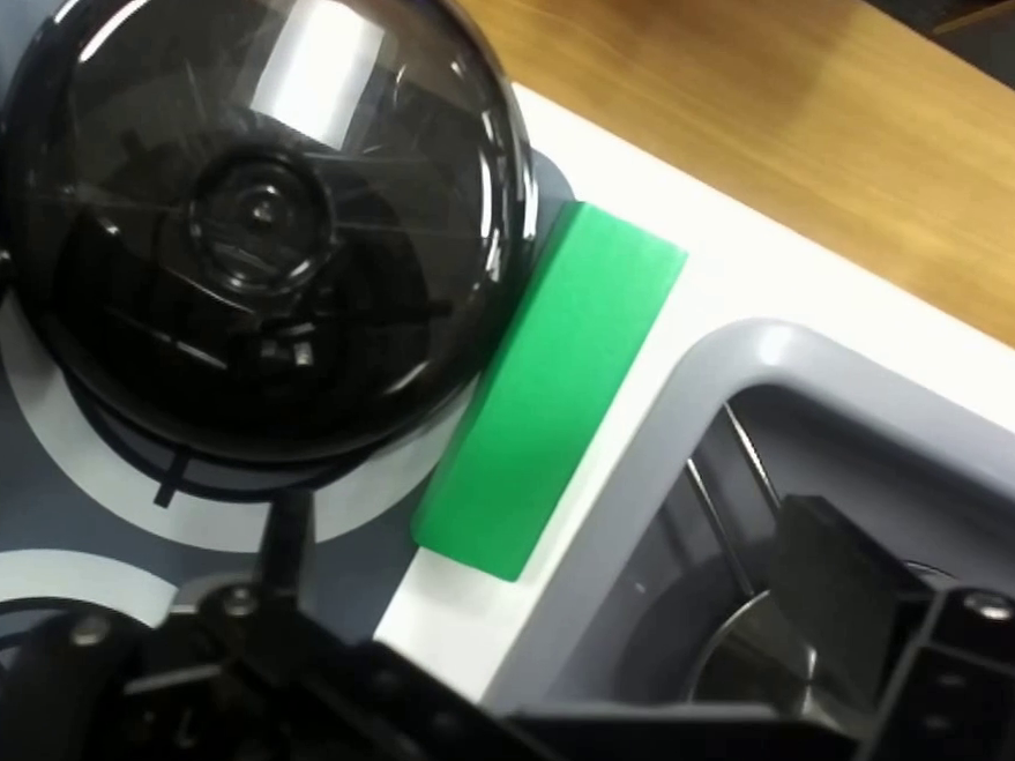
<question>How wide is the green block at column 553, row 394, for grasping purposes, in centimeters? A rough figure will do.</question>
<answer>3 cm</answer>
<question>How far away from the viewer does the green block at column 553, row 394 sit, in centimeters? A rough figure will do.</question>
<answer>20 cm</answer>
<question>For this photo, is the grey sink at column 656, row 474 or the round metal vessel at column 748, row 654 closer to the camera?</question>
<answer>the grey sink</answer>
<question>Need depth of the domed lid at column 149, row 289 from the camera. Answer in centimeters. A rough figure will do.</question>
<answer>19 cm</answer>
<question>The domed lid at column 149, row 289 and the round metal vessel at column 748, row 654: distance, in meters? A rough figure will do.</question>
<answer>0.24 m</answer>
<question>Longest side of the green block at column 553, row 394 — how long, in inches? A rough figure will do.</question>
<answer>4 in</answer>
